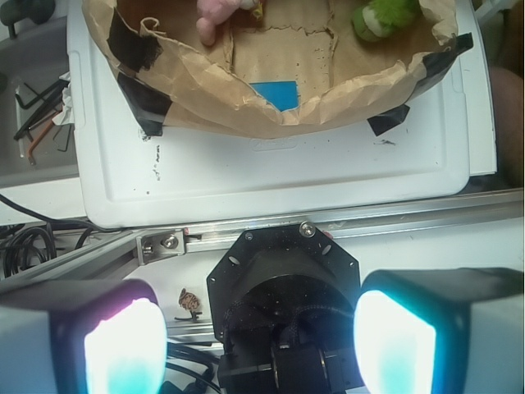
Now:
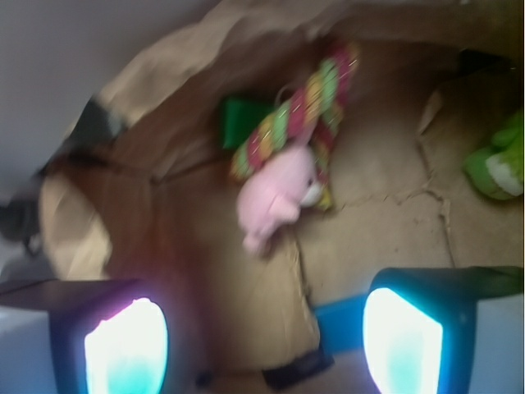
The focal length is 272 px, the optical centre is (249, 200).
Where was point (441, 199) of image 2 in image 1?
[333, 35]
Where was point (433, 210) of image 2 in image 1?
[327, 44]
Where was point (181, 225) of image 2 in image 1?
[148, 14]
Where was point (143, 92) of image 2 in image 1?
out of view
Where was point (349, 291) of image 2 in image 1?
[260, 83]
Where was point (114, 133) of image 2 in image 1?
out of view
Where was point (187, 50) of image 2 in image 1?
out of view
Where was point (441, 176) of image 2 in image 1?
[337, 23]
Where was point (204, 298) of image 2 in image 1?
hidden
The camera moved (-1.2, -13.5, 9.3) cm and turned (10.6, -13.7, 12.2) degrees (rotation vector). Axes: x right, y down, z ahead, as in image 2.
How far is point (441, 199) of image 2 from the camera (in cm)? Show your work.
In image 1: (333, 35)
Lens distortion: too large to triangulate
Depth ≈ 17.4 cm
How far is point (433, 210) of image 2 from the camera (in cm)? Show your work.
In image 1: (327, 44)
Lens distortion: too large to triangulate
Depth ≈ 17.5 cm
